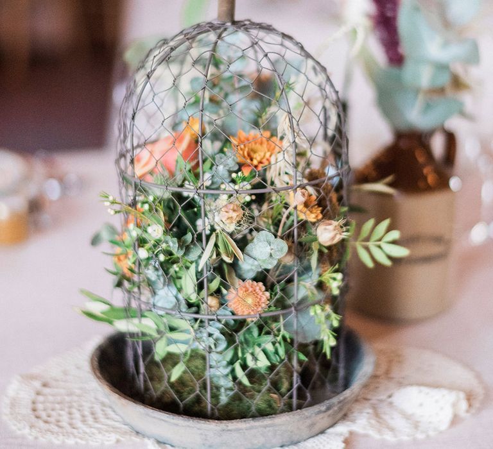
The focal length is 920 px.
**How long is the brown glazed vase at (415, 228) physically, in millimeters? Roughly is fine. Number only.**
176

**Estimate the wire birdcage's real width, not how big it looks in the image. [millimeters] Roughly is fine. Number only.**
157

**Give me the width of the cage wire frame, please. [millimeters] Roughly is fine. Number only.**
170

